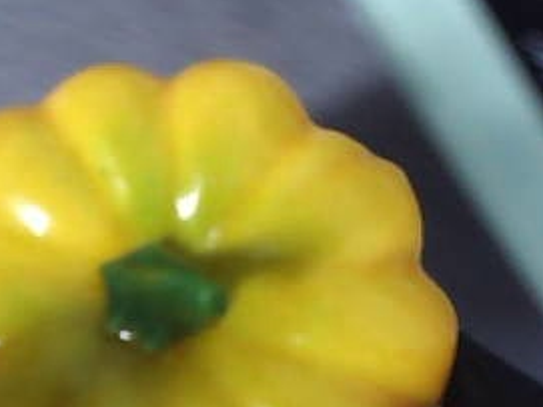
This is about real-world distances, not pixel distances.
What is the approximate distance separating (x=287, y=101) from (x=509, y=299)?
0.496 feet

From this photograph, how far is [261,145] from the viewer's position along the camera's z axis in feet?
0.372

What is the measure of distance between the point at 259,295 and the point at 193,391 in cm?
1.4

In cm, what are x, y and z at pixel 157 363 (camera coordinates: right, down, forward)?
(-1.3, 1.8, 10.3)

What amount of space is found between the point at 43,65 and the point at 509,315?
0.474 feet

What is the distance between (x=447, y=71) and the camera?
0.192 metres

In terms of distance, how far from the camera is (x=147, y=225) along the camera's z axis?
10.9 centimetres

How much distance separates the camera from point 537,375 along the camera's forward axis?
0.832 ft

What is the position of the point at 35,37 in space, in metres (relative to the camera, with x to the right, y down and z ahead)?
(-0.066, -0.047, 0.247)

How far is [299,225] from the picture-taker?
11.1cm

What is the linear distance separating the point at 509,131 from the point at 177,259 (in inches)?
4.22

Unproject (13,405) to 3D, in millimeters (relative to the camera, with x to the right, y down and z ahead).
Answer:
(-29, 23, 100)

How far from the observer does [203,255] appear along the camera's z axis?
0.110 m

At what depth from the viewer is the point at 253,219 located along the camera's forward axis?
0.363ft

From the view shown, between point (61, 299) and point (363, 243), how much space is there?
37mm

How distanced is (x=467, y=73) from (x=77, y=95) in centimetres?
10.2

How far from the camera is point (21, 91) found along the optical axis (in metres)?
0.248

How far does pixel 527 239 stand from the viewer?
0.196 m
